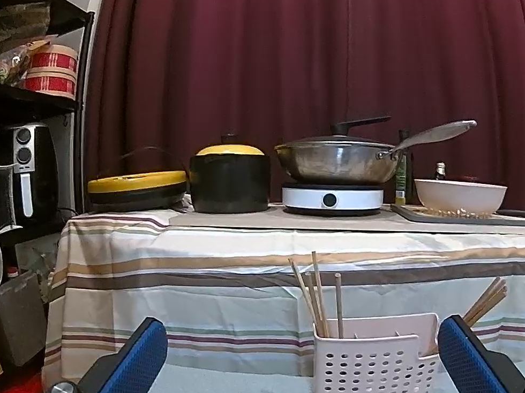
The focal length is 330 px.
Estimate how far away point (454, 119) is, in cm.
104.8
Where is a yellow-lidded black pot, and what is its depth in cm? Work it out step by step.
Pixel: (229, 176)
Edges: (189, 174), (269, 174)
Size in the image = 269 − 189 = 80 px
Real size ≈ 20.5 cm
Distance from the camera = focal length × real size / size in the image = 330 × 20.5 / 80 = 84.6 cm
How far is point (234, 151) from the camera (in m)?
0.770
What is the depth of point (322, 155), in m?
0.702
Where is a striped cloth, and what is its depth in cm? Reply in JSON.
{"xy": [122, 267], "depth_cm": 66.1}
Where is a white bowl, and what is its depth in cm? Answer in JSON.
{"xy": [441, 195], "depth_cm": 68.9}
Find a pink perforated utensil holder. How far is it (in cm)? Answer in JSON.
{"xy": [372, 374], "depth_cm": 41.3}
